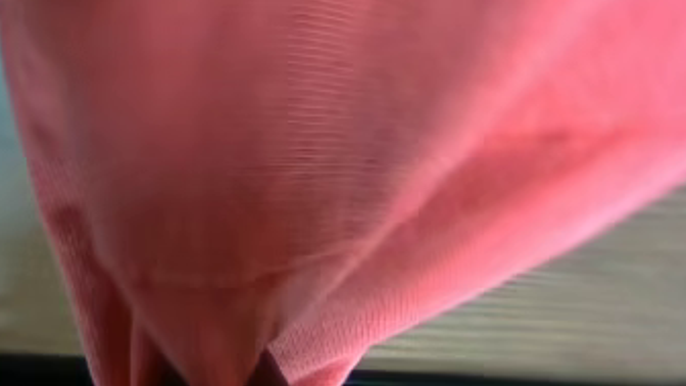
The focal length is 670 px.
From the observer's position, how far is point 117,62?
16.7 cm

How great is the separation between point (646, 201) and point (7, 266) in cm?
23.5

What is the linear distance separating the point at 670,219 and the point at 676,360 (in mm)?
122

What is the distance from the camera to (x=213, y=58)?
0.177 metres

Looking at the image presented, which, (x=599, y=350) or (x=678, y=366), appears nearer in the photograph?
(x=599, y=350)

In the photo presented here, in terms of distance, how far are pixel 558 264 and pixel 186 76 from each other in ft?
0.586

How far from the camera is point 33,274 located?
0.771ft

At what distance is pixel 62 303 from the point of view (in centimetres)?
25.1

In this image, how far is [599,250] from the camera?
11.16 inches

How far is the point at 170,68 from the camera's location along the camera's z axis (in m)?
0.173

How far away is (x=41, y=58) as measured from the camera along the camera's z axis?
0.161 meters

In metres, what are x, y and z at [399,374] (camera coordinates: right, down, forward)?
(0.025, 0.086, 0.335)

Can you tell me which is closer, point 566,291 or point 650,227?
point 650,227

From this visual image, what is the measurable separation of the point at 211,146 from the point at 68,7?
2.11 inches

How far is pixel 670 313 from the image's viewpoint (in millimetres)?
332

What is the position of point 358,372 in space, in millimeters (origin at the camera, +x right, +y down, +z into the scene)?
(5, 84, 326)

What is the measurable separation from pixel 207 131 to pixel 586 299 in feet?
0.656

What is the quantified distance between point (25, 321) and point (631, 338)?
274mm

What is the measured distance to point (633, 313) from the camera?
1.072 ft

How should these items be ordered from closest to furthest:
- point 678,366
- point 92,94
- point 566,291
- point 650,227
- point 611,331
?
point 92,94 < point 650,227 < point 566,291 < point 611,331 < point 678,366

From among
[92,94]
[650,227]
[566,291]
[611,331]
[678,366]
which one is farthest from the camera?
[678,366]

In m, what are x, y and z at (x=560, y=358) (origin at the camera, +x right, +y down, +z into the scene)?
(0.102, 0.078, 0.349)
